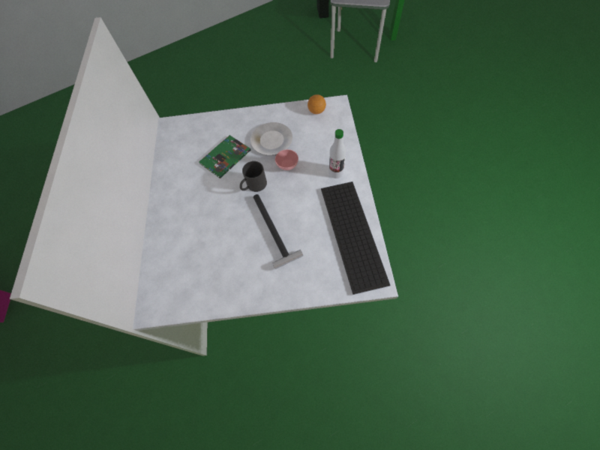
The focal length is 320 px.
(1) I'm wondering how far the spot at (x=433, y=169) is from the book at pixel (x=224, y=156).
1: 0.96 meters
2: 2.43 meters
3: 1.53 meters
4: 0.61 meters
Solution: 3
(2) How far is the hammer at pixel (x=276, y=237) from where the picture was taken?
1: 1.17 meters
2: 2.09 meters
Solution: 1
(3) distance camera the mug at pixel (x=253, y=172)
1: 2.69 meters
2: 5.54 meters
3: 1.31 meters
4: 0.64 meters
Solution: 3
(4) Can you tell how far the book at pixel (x=224, y=156) is from the camera?
1: 1.37 meters
2: 5.52 meters
3: 2.75 meters
4: 0.68 meters
Solution: 1
(5) What's the additional depth of the spot at (x=555, y=280) compared with the spot at (x=238, y=149)?
1: 0.25 meters
2: 0.47 meters
Solution: 2
(6) Work out how far the spot at (x=330, y=217) is from the camera's viewpoint.
1: 5.53 meters
2: 2.59 meters
3: 1.21 meters
Solution: 3
(7) The plate at pixel (x=271, y=138) closer than 0.72 meters to the lens?
1: Yes
2: No
Solution: 2
(8) Report the depth value at the spot at (x=505, y=413).
1: 1.58 meters
2: 0.46 meters
3: 0.25 meters
4: 0.85 meters
Solution: 1
